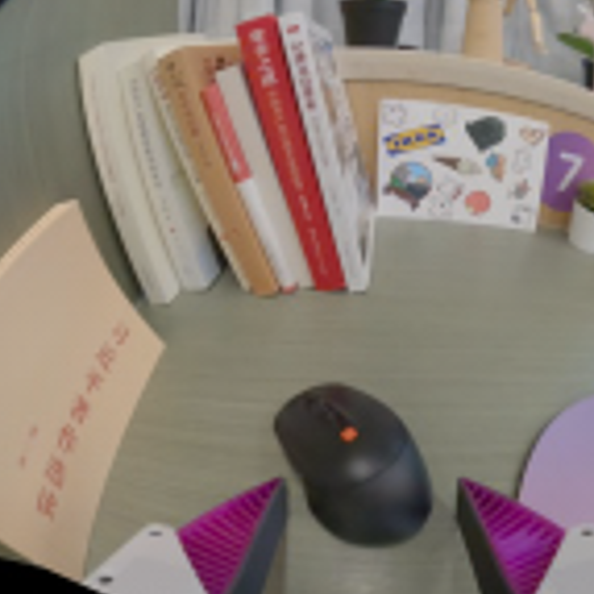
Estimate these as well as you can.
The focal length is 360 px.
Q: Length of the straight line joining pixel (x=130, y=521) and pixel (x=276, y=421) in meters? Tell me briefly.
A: About 0.123 m.
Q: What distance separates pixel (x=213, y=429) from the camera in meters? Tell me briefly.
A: About 0.233 m.
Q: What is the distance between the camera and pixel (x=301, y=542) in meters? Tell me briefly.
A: 0.166 m from the camera.
